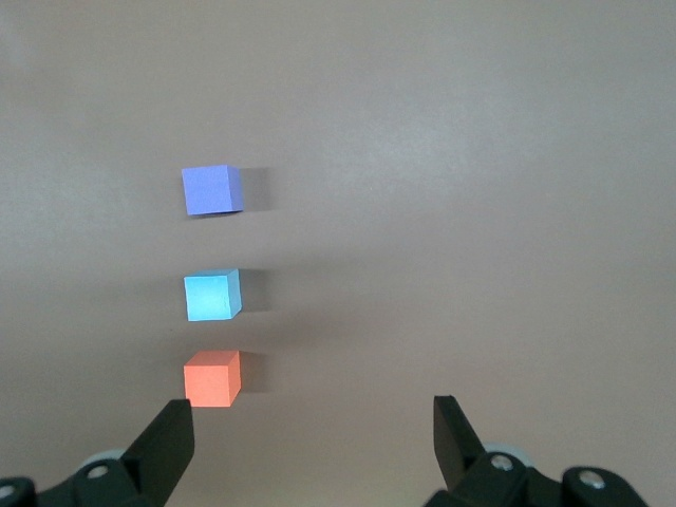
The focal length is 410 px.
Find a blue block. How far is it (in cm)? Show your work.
Location: (212, 290)
Edges: (186, 297), (240, 293)
Size in the image = sqrt((240 - 186)**2 + (297 - 293)**2) = 54 px
Physical size ~ 7.2 cm
Depth = focal length * physical size / size in the image = 410 * 7.2 / 54 = 54.7 cm
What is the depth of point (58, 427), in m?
0.640
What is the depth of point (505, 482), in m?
0.097
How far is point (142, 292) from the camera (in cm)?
60.9
